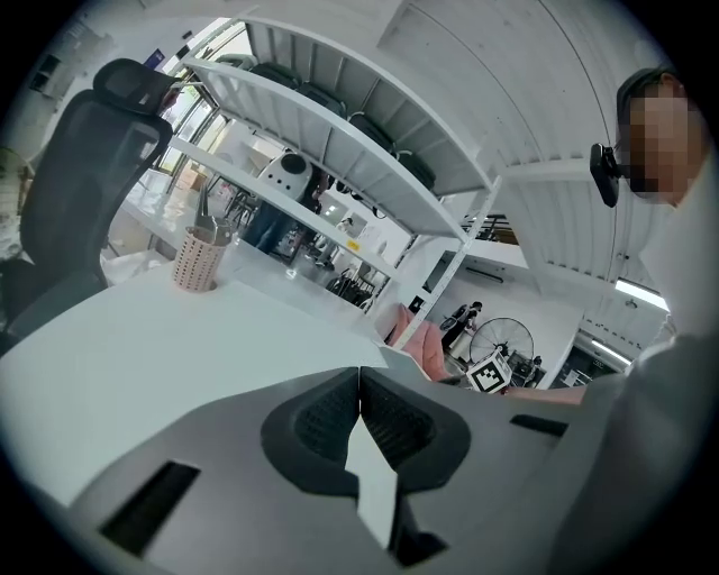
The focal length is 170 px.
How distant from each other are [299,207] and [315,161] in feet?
2.462

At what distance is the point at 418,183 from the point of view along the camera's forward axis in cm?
76.7

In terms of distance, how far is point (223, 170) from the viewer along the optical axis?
0.527 m

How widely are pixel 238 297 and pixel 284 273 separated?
960 mm

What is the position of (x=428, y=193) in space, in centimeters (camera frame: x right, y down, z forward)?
(35.4, -48.4, 79.8)

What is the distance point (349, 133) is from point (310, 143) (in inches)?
17.63

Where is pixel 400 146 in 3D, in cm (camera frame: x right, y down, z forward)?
(30.4, -107.9, 108.6)

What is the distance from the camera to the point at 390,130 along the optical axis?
3.190 ft

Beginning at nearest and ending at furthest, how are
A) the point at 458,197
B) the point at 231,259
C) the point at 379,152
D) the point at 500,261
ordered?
the point at 379,152 → the point at 231,259 → the point at 458,197 → the point at 500,261

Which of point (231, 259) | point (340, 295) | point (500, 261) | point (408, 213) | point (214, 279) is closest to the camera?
point (214, 279)

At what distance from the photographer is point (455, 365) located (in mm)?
3757

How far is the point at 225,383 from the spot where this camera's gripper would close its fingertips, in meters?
0.204

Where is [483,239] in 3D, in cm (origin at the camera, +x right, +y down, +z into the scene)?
(349.1, -130.5, 416.5)

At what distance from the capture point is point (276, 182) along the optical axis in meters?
1.009

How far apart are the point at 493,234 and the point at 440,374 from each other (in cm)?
454.2

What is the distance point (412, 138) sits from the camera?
94.2 centimetres

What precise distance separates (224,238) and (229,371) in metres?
0.246

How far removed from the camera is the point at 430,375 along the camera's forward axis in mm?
1459

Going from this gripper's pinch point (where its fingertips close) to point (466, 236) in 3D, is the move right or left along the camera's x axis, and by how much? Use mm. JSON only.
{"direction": "right", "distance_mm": 657}

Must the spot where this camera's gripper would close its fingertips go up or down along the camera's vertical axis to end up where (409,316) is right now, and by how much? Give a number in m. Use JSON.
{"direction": "down", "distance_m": 0.242}

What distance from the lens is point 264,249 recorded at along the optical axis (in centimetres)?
139.9

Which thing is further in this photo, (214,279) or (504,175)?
(504,175)

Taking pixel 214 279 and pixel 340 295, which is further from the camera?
pixel 340 295

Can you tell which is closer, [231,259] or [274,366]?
[274,366]

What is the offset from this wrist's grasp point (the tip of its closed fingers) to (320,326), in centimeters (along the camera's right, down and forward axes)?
(-12.3, 6.3, 35.9)

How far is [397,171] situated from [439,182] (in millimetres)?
781

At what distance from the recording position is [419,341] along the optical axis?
1.664 meters
